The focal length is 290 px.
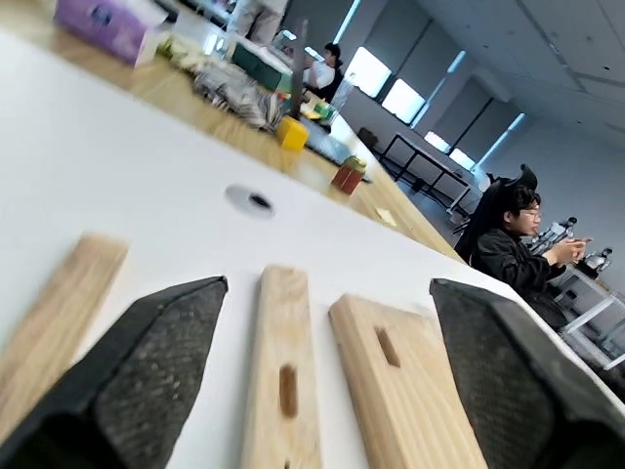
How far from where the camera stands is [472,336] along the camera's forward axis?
0.237ft

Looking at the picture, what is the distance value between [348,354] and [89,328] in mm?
156

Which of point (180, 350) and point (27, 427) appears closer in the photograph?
point (27, 427)

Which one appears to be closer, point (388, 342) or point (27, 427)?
point (27, 427)

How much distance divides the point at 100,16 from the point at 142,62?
0.244ft

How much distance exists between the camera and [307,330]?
19.8cm

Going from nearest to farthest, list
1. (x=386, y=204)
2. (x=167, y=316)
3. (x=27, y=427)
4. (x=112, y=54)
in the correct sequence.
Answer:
(x=27, y=427) → (x=167, y=316) → (x=112, y=54) → (x=386, y=204)

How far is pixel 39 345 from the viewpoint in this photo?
0.414 ft

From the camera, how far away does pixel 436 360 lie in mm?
244

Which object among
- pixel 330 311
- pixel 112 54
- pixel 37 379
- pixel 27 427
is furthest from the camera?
pixel 112 54

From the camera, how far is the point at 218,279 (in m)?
0.091

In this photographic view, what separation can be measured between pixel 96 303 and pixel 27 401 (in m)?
0.050

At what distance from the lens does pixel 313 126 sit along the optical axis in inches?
35.78

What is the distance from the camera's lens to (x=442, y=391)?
0.217m

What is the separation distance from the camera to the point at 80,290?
0.493 feet

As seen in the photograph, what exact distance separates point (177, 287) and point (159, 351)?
0.019 meters

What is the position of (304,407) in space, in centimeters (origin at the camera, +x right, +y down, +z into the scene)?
(-0.9, 7.9, 15.6)

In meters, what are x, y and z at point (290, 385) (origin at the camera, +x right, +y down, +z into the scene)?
(-0.017, 0.070, 0.162)

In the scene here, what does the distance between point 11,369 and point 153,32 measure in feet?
1.894

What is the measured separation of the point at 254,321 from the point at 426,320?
0.543 ft

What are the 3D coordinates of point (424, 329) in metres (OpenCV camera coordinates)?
(0.093, 0.065, 0.269)

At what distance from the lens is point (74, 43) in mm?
419
